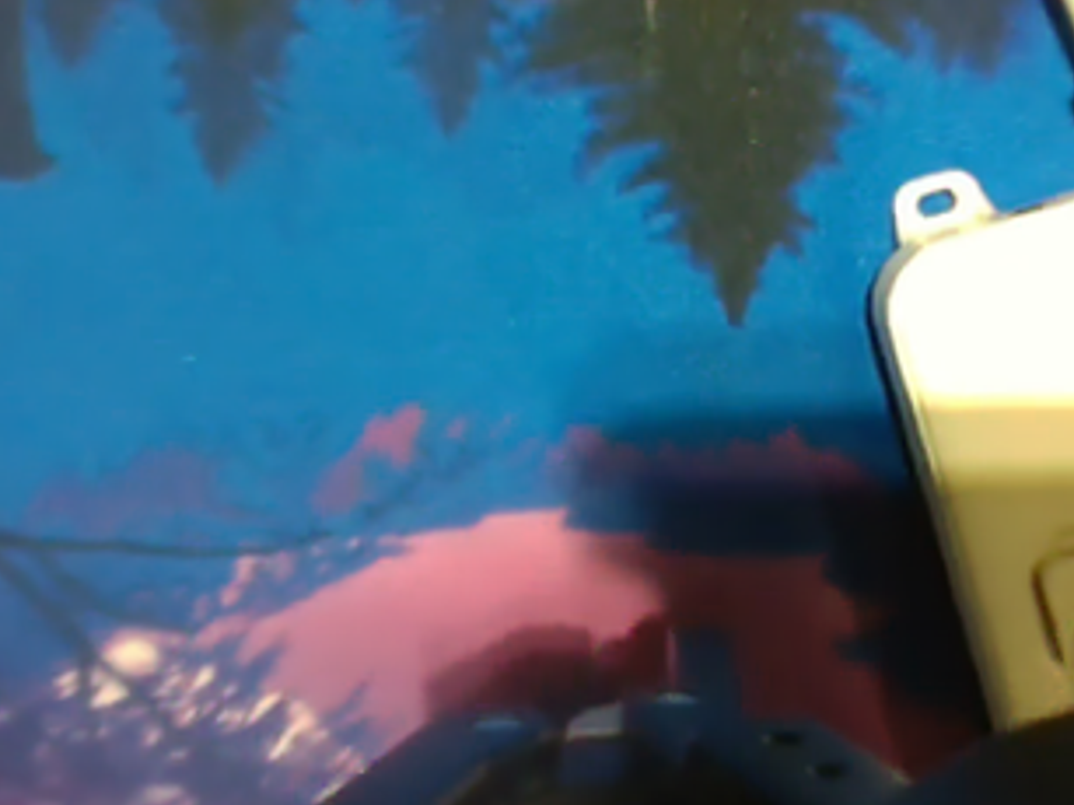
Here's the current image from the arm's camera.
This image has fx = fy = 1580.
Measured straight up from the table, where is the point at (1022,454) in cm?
Approximately 2.7cm.

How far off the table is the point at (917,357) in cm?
Approximately 2.4cm.

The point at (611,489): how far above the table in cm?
Approximately 0.0cm.

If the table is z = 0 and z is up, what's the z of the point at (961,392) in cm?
Approximately 2.6cm.

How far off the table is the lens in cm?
Approximately 26.7cm.

